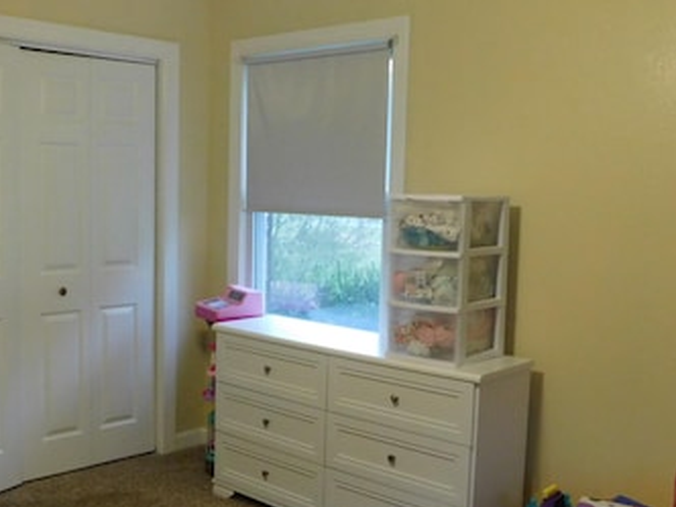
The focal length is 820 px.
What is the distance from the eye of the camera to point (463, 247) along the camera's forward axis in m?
3.00

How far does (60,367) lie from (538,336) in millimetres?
2182

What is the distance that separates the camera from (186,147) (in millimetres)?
4242

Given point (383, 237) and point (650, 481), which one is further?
point (383, 237)

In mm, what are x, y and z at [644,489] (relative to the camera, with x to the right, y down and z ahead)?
(1083, 845, 3030)

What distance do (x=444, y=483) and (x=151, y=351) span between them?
73.1 inches

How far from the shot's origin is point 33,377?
3.70 m

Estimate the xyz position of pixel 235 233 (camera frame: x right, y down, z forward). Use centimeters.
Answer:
(-54, -11, 424)

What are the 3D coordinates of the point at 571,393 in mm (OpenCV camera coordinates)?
(868, 531, 3181)

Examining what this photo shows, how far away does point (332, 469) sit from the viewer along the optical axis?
3293 millimetres

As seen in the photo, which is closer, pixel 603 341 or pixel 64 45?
pixel 603 341

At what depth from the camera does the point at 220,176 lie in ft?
14.1

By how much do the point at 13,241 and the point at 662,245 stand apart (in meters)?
2.64

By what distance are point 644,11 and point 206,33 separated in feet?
7.30

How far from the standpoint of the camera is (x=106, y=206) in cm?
393

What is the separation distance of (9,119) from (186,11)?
117 centimetres

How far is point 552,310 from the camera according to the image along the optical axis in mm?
3223

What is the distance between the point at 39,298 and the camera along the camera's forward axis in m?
3.70

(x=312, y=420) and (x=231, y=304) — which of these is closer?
(x=312, y=420)

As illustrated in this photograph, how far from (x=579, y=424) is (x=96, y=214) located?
7.70 feet

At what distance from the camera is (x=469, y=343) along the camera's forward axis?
3.11m
